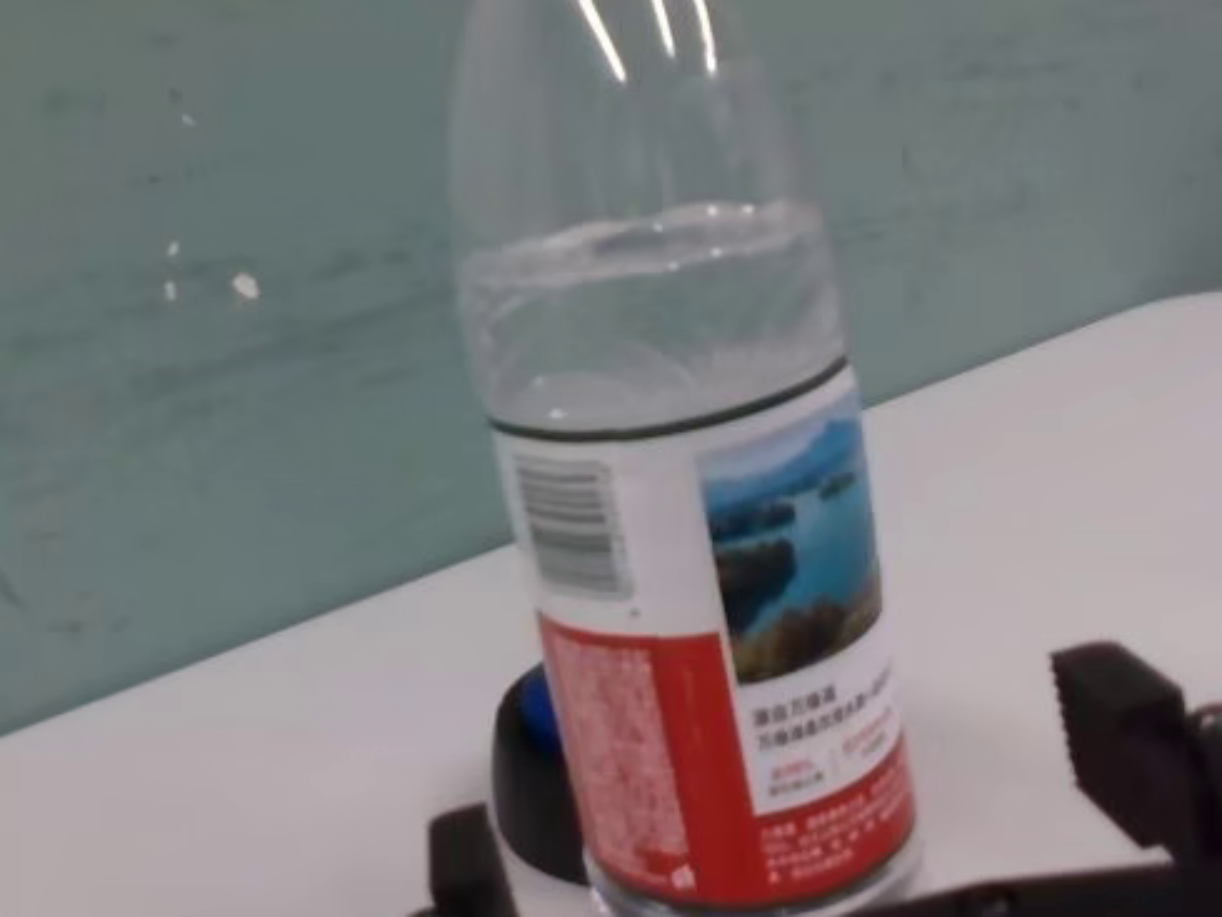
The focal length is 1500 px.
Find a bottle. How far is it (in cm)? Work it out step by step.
Pixel: (648, 296)
Endpoints: (495, 441), (849, 363)
Span in pixels = sqrt((849 - 495)^2 + (441 - 363)^2) = 362 px
Physical span: about 6.1 cm
Depth = focal length * physical span / span in pixels = 1500 * 6.1 / 362 = 25.3 cm
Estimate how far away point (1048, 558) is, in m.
0.472
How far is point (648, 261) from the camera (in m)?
0.238
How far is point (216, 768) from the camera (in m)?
0.454
